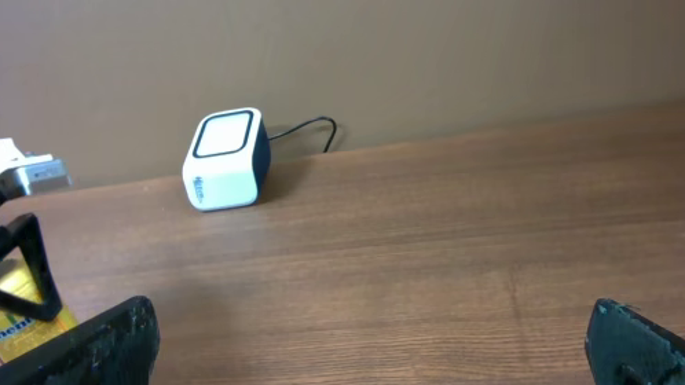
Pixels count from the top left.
how much do we shift the wrist sideways to center the fingers on the yellow bottle

26.2 cm left.

Suppose you drive the end effector forward by 30 cm. Would you still come up short of the yellow bottle? Write 1 for yes and 0 for no.

0

you need to point at the yellow bottle - up or down in your camera picture?

Down.

